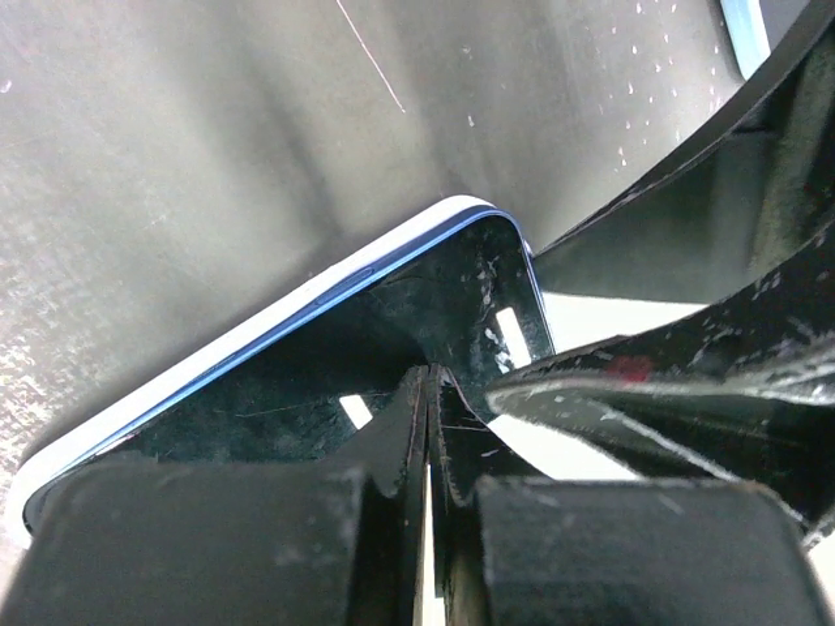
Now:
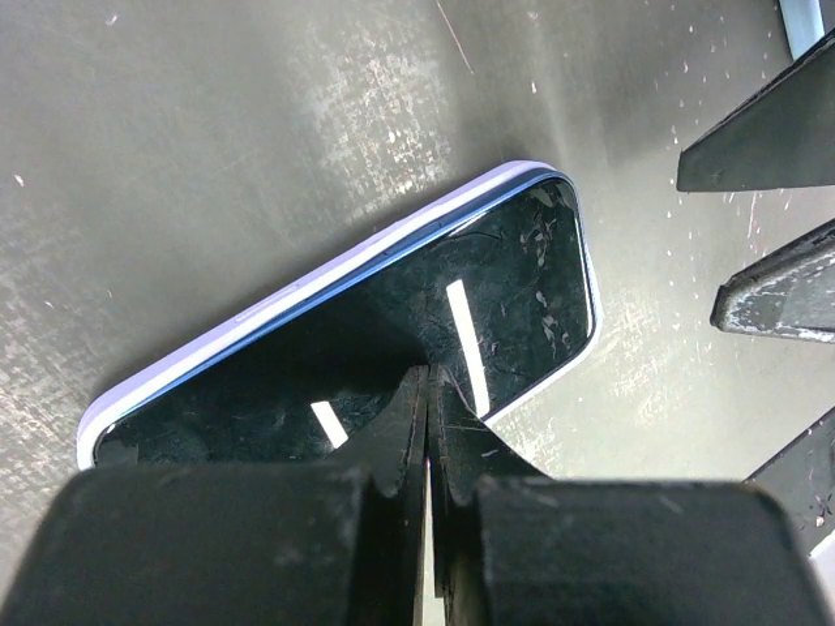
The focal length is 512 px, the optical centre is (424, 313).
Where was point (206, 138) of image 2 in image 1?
[122, 200]
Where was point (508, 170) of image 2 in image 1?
[445, 208]
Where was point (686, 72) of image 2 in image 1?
[632, 93]
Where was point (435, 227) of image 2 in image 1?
[368, 273]
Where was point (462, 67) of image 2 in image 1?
[393, 106]
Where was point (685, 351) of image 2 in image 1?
hidden
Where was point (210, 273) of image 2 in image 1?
[139, 332]
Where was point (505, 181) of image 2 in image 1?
[441, 222]
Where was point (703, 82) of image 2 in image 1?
[649, 102]
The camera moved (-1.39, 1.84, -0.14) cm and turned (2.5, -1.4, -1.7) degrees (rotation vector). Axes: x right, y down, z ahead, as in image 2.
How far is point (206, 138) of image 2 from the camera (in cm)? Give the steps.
Match in image 1: (122, 200)
Lens distortion: small
Without the rotation = (122, 200) rotated by (-2.5, 1.4, 1.7) degrees = (144, 216)
Shift in y = 216 − 138 = 78 px
Pixels from centre = 216 − 313 = -97 px
Depth = (focal length × move down − pixels from centre × move ahead) ÷ shift = (512 × 1.84 − (-97) × (-0.14)) ÷ 78 = (942.08 − 13.58) ÷ 78 = 928.5 ÷ 78 = 11.9 cm
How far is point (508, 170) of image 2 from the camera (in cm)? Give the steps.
Match in image 1: (445, 208)
Lens distortion: small
Without the rotation = (445, 208) rotated by (-2.5, 1.4, 1.7) degrees = (460, 232)
Shift in y = 232 − 170 = 62 px
Pixels from centre = 232 − 313 = -81 px
Depth = (focal length × move down − pixels from centre × move ahead) ÷ shift = (512 × 1.84 − (-81) × (-0.14)) ÷ 62 = (942.08 − 11.34) ÷ 62 = 930.74 ÷ 62 = 15.0 cm
